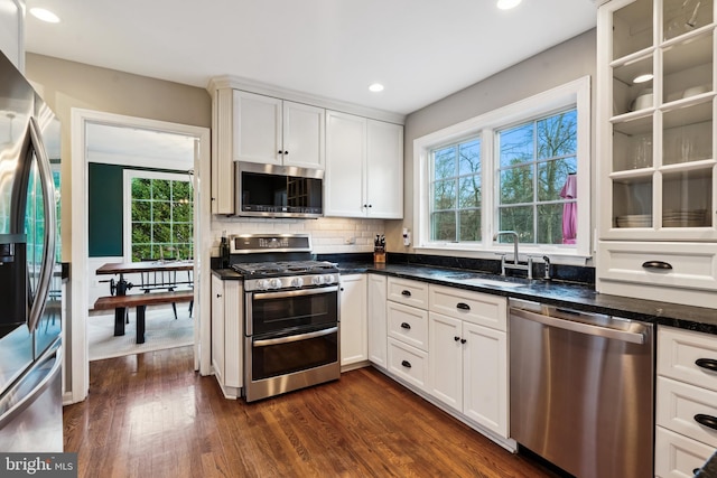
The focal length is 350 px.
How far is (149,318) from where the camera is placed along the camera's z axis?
16.0 feet

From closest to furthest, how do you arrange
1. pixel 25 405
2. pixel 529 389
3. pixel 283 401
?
pixel 25 405, pixel 529 389, pixel 283 401

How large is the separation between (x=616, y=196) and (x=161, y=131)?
3240 millimetres

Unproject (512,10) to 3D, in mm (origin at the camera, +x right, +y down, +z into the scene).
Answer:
(876, -1300, 1972)

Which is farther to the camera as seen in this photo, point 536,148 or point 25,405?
point 536,148

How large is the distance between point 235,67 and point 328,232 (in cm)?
171

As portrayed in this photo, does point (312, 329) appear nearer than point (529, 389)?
No

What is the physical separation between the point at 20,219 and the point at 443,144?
3095 mm

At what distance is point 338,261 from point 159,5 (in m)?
2.51

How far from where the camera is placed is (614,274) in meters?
1.78

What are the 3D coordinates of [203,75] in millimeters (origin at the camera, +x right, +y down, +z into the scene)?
(-1240, -1308, 2771)

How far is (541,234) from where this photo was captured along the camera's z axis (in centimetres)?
257

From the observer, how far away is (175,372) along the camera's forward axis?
3.08 metres

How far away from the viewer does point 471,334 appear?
214 cm

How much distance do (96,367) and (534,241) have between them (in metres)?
3.93

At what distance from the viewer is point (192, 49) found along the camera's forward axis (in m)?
2.39

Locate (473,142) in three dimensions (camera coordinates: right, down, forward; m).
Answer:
(1.03, -0.86, 3.11)

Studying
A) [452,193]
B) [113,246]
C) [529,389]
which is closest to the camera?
[529,389]

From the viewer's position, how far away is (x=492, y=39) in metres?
2.26

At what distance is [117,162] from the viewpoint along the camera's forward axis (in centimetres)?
576

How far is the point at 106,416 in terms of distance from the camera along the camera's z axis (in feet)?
7.64

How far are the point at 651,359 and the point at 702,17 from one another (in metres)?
1.52

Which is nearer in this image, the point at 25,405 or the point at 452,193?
the point at 25,405
